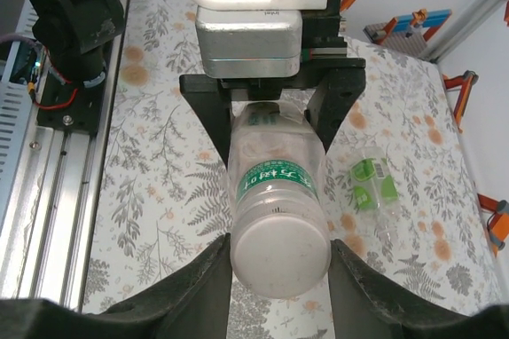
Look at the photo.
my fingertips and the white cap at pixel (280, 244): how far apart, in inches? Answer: roughly 0.7 inches
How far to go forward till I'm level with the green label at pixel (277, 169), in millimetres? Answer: I'd say 36 millimetres.
